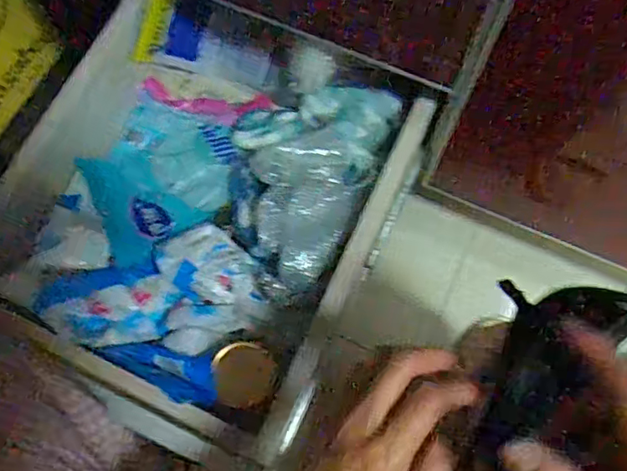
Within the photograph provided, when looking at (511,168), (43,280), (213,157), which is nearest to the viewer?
(43,280)

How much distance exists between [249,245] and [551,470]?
0.432m

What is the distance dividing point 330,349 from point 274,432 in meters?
0.089

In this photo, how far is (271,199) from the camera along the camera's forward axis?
616 millimetres

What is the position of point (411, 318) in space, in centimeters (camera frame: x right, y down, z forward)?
(14.3, 12.0, 83.1)

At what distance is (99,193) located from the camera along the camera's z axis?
2.133 feet

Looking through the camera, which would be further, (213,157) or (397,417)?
(213,157)

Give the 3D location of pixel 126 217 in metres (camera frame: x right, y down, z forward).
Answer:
(-0.215, -0.021, 0.652)

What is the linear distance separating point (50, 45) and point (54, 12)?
4.5 centimetres

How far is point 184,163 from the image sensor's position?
70.4 cm

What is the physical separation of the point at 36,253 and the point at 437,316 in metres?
0.537

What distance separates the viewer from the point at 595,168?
754 mm

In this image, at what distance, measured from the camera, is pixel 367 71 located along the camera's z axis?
0.662 meters

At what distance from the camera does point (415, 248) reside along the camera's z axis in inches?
32.82

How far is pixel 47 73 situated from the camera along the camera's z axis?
77.2 cm

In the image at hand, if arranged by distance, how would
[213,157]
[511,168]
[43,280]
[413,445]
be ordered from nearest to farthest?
[413,445] → [43,280] → [213,157] → [511,168]

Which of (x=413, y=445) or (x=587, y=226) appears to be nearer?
(x=413, y=445)

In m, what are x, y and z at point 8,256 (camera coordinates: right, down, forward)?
(-0.305, 0.021, 0.565)

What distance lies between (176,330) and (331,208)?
0.696 feet

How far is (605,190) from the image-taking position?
0.752m

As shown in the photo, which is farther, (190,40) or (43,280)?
(190,40)

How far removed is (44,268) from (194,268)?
0.498ft

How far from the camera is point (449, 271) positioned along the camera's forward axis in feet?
2.742
